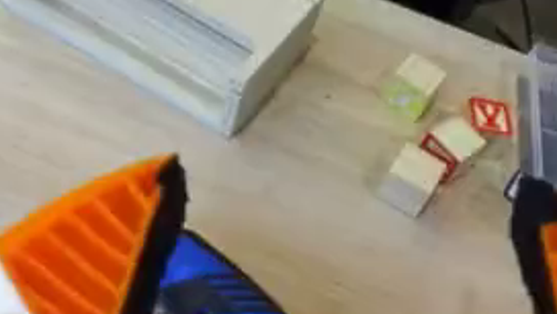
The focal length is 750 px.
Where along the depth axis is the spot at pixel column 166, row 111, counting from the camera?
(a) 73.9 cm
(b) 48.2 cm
(b) 48.2 cm
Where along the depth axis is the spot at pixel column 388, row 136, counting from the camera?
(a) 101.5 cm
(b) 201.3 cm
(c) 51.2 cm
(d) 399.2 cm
(c) 51.2 cm
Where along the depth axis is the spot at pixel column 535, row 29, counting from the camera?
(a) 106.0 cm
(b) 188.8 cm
(b) 188.8 cm
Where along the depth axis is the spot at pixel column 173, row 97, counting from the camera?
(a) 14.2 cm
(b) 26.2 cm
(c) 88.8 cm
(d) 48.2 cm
(d) 48.2 cm
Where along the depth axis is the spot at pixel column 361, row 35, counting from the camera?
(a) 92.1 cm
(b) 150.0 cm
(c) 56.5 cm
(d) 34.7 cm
(c) 56.5 cm
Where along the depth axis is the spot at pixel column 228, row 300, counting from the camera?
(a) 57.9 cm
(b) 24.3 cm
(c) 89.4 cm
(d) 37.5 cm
(d) 37.5 cm
